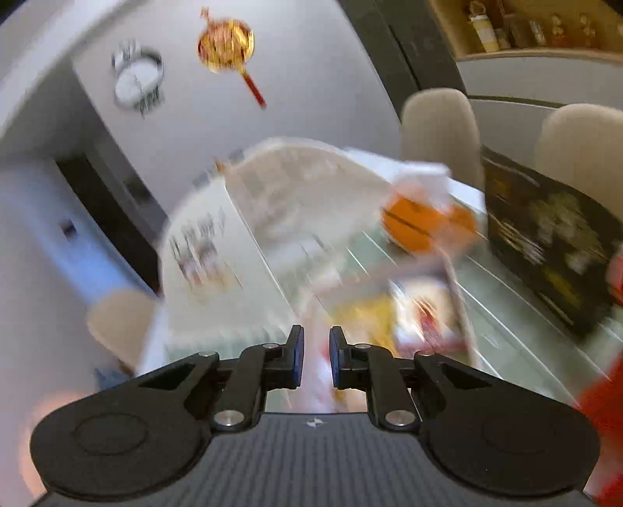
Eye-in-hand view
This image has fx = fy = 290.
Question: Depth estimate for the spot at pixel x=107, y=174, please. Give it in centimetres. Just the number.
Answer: 299.1

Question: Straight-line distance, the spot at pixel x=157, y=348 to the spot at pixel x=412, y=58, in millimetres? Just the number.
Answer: 1782

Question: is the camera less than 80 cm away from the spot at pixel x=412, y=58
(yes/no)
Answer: No

